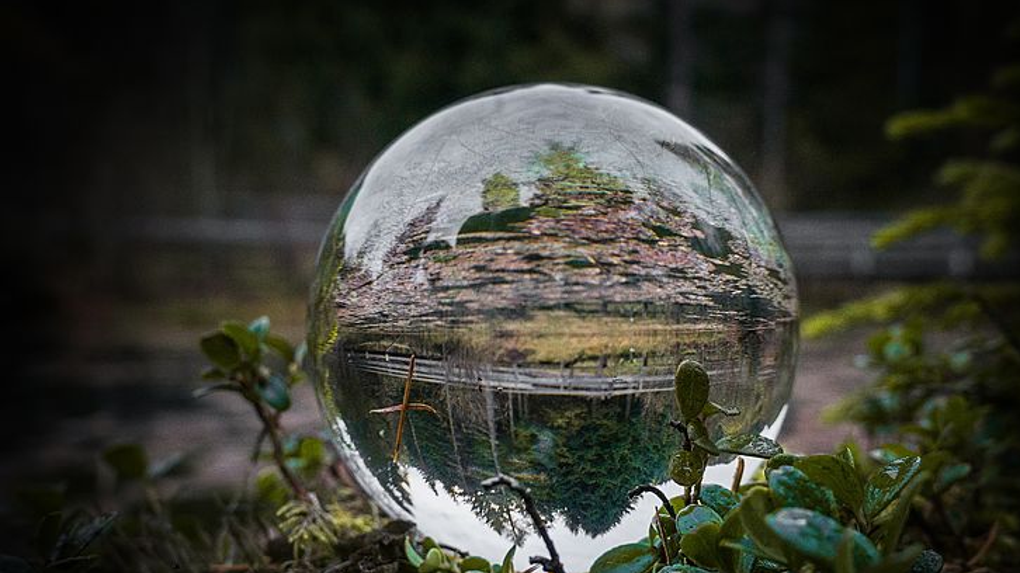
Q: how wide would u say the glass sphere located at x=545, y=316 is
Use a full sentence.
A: The span of the glass sphere located at x=545, y=316 from edge to edge is 77 millimeters.
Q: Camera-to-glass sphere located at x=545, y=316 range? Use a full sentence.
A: The range from the camera to the glass sphere located at x=545, y=316 is 175 millimeters.
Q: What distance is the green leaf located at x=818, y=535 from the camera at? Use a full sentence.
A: The camera is separated from the green leaf located at x=818, y=535 by 131 millimeters.
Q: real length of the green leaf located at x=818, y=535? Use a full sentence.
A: Along its longest axis, the green leaf located at x=818, y=535 measures 14 millimeters.
